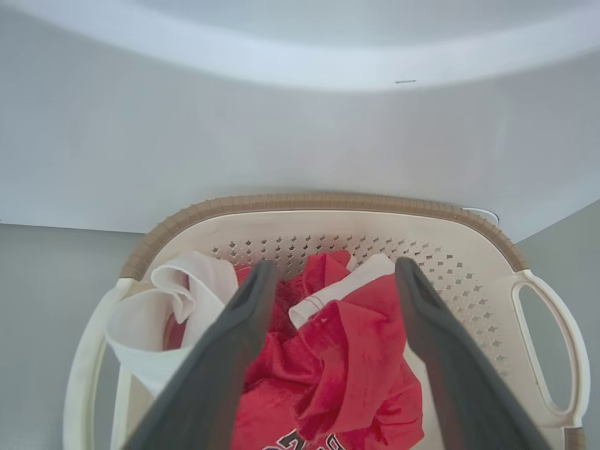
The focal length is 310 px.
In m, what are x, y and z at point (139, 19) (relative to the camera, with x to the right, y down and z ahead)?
(-0.079, -0.102, 0.159)

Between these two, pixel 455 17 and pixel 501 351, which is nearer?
pixel 455 17

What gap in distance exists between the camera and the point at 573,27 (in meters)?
0.123

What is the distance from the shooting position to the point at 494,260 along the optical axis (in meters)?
0.252

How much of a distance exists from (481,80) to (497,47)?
16mm

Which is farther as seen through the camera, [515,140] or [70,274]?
[70,274]

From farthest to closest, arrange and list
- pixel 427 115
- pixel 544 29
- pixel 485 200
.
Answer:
pixel 485 200 → pixel 427 115 → pixel 544 29

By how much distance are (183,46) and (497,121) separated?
0.179m

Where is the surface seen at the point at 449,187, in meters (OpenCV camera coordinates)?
(0.119, -0.030, 0.229)

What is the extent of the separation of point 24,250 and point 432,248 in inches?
15.19

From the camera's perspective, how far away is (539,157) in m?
0.182

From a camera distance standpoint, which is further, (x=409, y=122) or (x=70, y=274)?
(x=70, y=274)

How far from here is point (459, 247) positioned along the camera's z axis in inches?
10.54

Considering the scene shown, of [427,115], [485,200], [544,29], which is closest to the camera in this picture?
[544,29]

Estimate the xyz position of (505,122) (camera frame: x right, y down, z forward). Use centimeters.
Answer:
(12.0, -6.1, 16.4)

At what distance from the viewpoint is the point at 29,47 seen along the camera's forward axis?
0.189m

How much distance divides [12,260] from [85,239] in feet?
0.203

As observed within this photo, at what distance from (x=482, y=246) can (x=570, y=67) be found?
15.8cm

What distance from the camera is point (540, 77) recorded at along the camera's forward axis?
141mm

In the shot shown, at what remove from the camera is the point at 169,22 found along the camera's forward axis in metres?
0.157

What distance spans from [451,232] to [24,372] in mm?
387

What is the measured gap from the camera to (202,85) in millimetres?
190

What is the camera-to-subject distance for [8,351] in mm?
267
